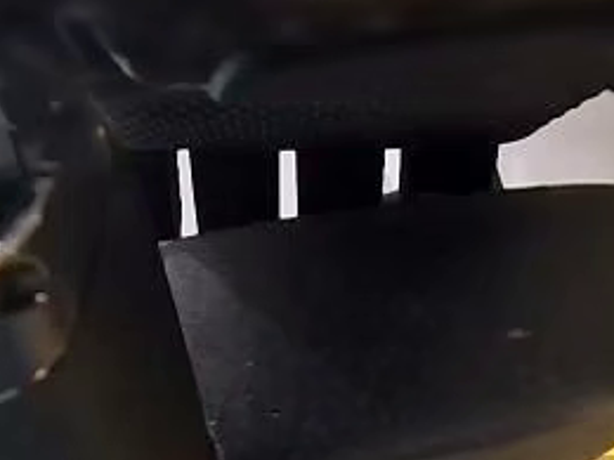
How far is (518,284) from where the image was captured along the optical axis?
9.1cm

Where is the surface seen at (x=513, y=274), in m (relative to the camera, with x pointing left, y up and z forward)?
(-0.026, -0.006, 0.091)

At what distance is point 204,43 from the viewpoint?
0.198ft

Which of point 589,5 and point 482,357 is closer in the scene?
point 589,5

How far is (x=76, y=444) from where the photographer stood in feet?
0.186

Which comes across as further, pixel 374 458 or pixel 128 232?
pixel 374 458

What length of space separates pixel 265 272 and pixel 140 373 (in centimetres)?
3.0

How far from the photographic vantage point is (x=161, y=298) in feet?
0.214

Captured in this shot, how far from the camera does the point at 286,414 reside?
8.4 centimetres

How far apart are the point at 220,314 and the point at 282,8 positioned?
0.040 m

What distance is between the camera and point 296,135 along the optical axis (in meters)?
0.076

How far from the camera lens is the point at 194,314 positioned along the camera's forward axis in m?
0.087

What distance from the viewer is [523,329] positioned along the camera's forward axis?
90 millimetres

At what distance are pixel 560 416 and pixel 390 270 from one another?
0.028 meters

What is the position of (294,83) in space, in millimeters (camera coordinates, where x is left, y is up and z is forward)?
(1, 12, 62)

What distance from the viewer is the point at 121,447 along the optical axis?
5.9cm

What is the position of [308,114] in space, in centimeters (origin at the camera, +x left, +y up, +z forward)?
(0.0, 1.0, 6.8)

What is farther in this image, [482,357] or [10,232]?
[482,357]

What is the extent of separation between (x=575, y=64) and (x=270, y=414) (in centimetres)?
4.9

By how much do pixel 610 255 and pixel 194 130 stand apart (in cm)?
5.6
